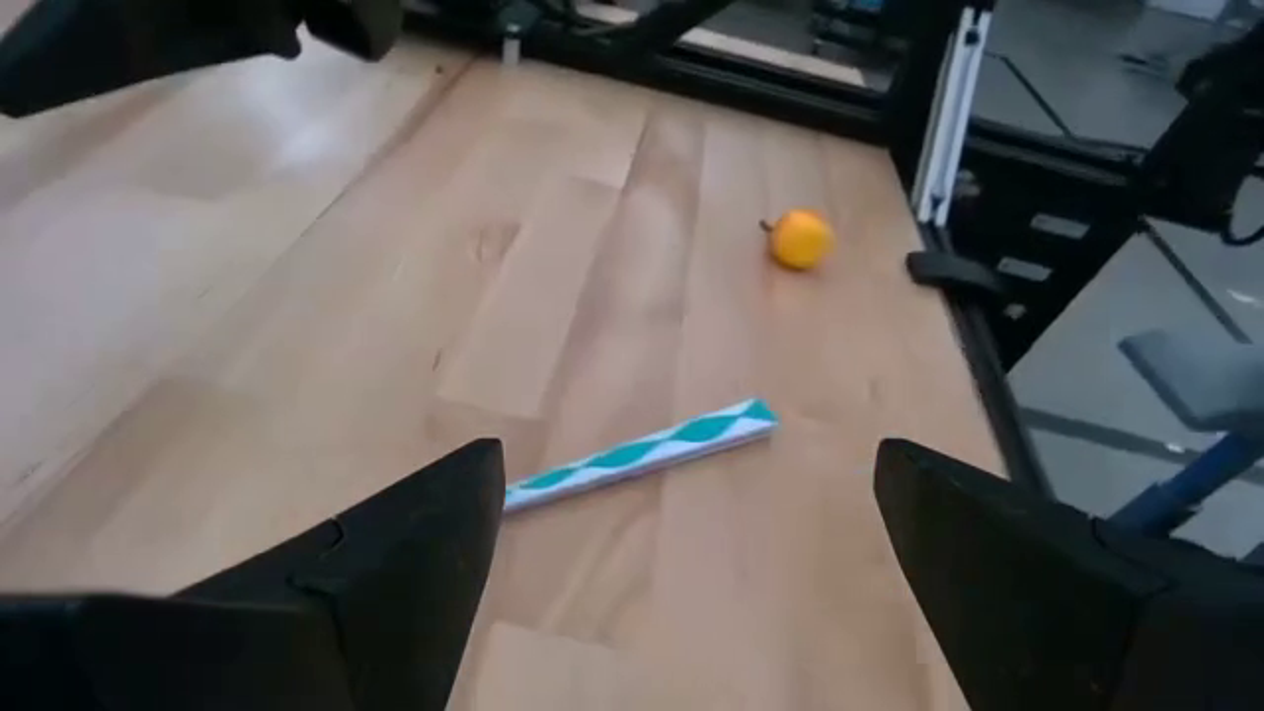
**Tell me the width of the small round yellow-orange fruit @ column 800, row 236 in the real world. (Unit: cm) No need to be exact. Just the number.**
3

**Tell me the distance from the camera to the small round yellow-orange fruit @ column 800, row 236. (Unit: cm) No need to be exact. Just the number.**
35

